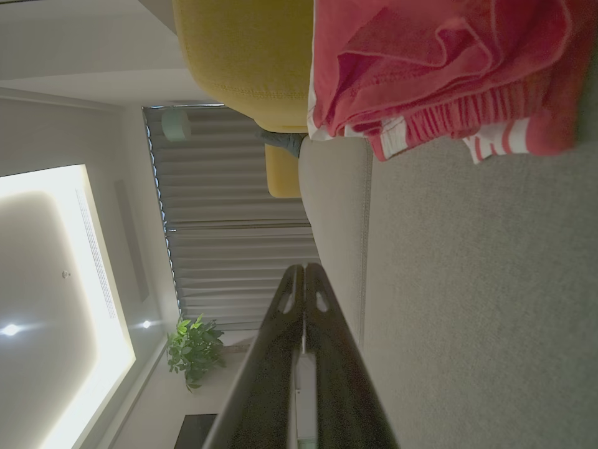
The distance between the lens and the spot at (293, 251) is 412.6 centimetres.
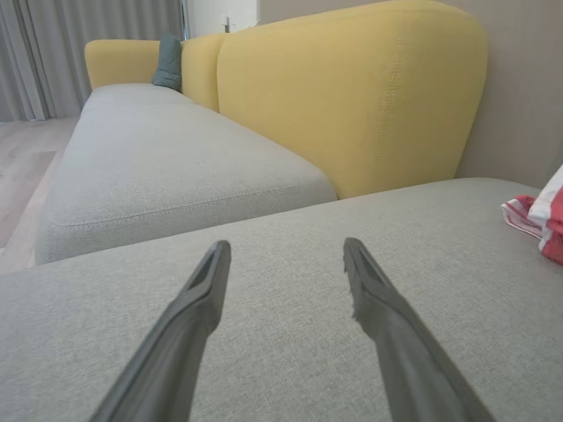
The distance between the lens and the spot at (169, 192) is 49.6 centimetres.
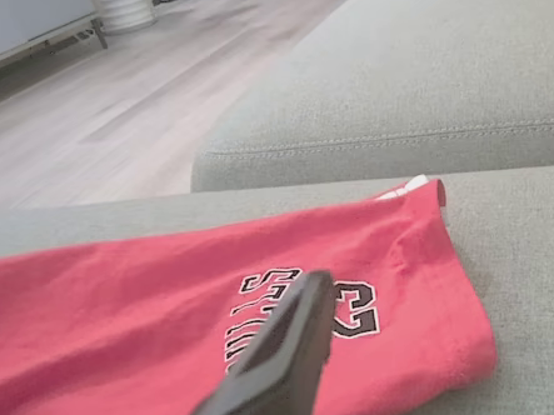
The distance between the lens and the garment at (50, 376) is 25.7 centimetres.
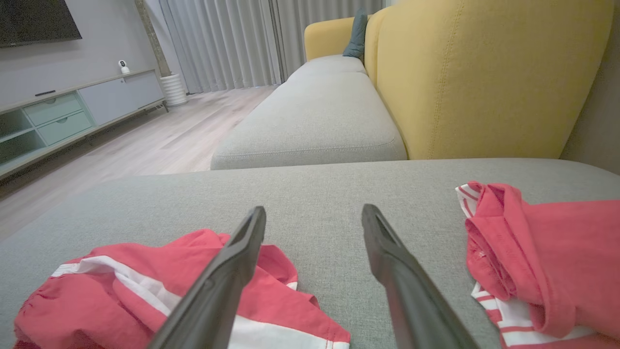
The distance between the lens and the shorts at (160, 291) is 19.7 centimetres.
